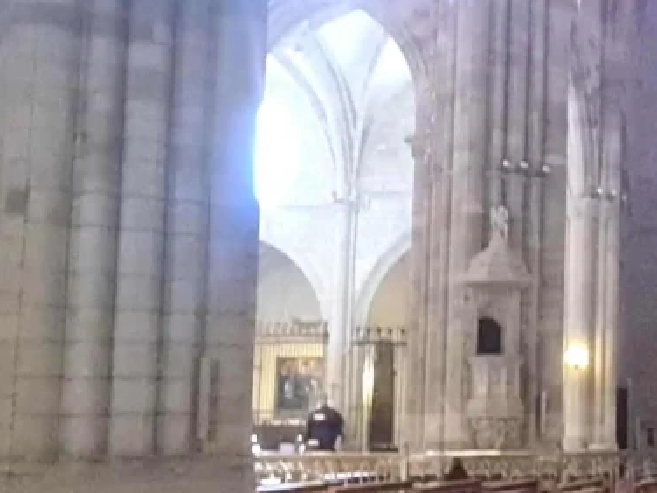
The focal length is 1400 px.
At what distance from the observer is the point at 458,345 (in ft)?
81.3

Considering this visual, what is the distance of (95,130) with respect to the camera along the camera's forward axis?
460 inches

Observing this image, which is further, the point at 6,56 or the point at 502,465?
the point at 502,465

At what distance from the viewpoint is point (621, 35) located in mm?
33898

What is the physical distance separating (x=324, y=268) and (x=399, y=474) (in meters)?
14.1

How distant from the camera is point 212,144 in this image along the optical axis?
12292 millimetres

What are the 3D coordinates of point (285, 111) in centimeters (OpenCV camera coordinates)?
(-121, -382, 3953)

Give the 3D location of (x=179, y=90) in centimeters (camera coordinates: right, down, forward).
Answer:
(-129, -135, 1215)

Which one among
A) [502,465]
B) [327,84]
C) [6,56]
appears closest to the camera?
[6,56]

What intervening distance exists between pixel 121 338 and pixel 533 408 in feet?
47.0

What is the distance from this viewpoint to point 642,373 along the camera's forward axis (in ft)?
111

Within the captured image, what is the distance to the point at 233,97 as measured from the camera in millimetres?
12490

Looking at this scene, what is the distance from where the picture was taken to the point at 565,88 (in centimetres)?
2620

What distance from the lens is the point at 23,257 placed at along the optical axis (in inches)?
445

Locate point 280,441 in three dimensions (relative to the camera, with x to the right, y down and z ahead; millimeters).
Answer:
(-1227, 4980, 35929)

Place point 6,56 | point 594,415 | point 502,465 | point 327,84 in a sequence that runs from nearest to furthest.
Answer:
point 6,56
point 502,465
point 594,415
point 327,84

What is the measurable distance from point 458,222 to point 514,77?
2.90 metres

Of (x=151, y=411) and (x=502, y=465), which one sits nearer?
(x=151, y=411)

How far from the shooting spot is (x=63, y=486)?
11.1 meters

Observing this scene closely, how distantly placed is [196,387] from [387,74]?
27037 mm

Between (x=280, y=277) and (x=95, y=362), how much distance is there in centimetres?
2866

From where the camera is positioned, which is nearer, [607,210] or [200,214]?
[200,214]

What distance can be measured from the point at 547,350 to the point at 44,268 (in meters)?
15.1
